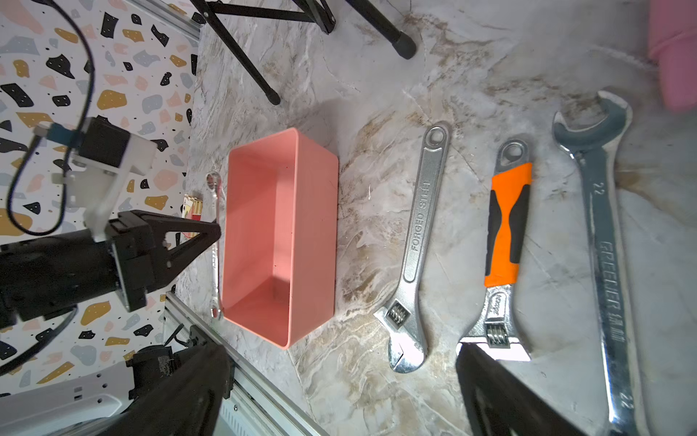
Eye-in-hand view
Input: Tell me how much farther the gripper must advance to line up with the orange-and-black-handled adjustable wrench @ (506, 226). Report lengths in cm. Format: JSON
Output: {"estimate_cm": 12.0}
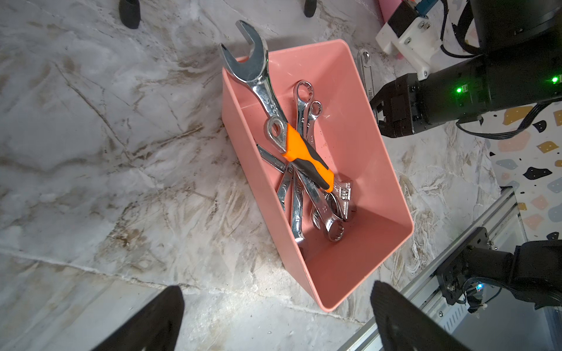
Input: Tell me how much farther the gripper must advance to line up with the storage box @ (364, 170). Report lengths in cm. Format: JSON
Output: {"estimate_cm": 18.1}
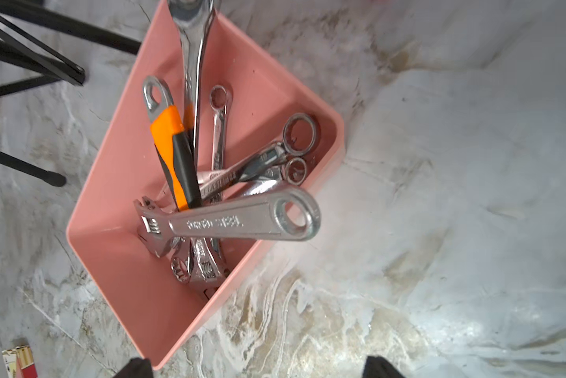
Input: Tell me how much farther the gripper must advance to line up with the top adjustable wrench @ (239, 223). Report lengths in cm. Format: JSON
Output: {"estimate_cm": 8.1}
